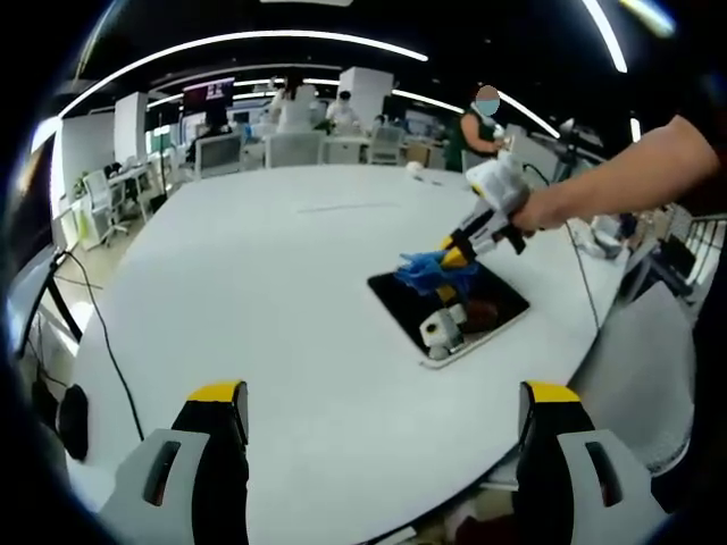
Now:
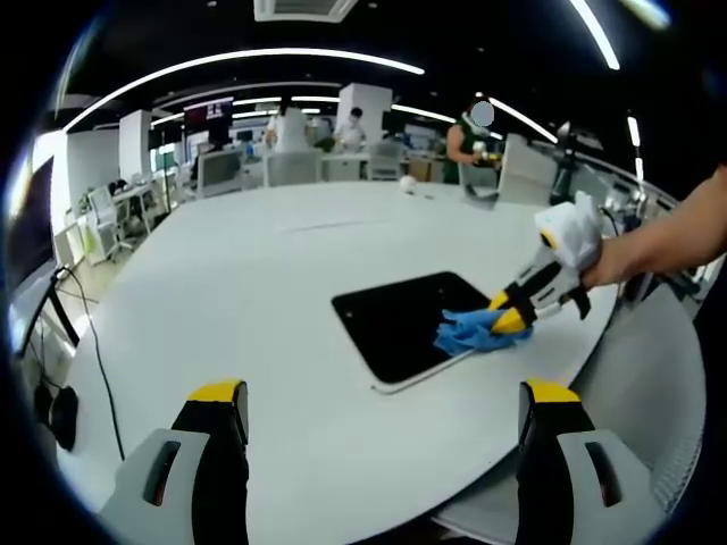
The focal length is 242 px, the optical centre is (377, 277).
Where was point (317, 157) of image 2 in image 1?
[320, 139]
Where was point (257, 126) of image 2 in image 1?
[254, 108]
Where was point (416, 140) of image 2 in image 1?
[414, 125]
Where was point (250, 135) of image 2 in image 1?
[246, 117]
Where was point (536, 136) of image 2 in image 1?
[537, 129]
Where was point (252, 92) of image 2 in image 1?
[251, 73]
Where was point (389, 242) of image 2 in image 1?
[408, 226]
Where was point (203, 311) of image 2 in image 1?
[229, 293]
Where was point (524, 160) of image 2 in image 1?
[525, 152]
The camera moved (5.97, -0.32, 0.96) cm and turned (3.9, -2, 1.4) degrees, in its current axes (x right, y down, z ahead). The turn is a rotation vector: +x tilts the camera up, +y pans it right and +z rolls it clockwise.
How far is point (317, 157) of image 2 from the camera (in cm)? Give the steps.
Same point in image 1: (320, 139)
Lens distortion: too large to triangulate
Estimated depth: about 163.1 cm
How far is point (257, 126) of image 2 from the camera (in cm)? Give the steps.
Same point in image 1: (254, 108)
Lens distortion: too large to triangulate
Estimated depth: about 479.7 cm
